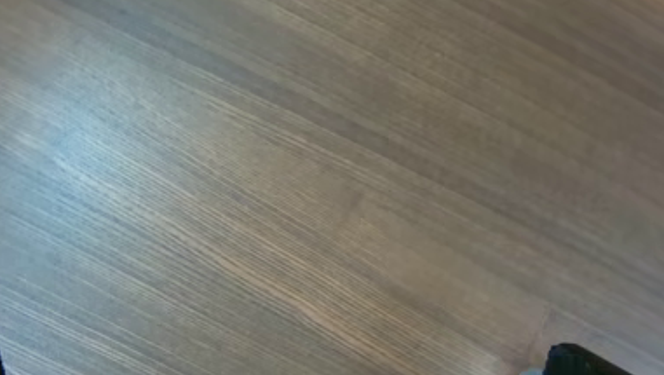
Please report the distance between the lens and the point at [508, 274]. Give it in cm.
43.2
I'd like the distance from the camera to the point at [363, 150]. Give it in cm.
42.3
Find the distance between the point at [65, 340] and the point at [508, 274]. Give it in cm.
31.5
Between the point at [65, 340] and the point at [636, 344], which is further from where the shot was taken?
point at [636, 344]
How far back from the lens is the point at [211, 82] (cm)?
40.6
